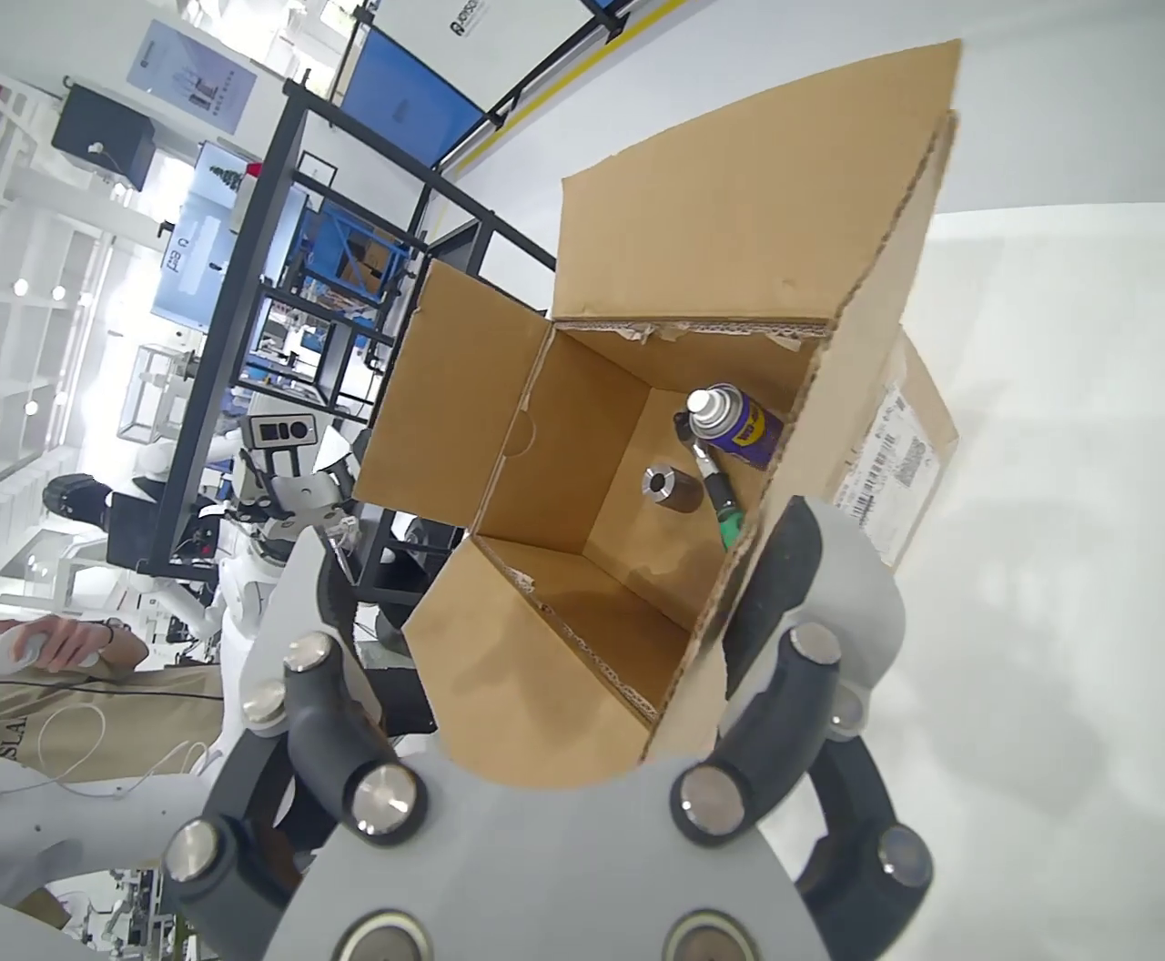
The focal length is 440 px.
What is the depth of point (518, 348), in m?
0.413
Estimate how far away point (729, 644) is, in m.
0.093
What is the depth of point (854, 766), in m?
0.073
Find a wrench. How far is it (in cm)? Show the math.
Location: (670, 487)
Edge pixels: (644, 475), (700, 503)
Size in pixels = √((700 - 644)² + (503 - 475)²) = 63 px
Physical size ≈ 6.0 cm
Depth = focal length × physical size / size in pixels = 440 × 6.0 / 63 = 41.9 cm
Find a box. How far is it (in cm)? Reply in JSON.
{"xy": [728, 227], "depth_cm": 26.5}
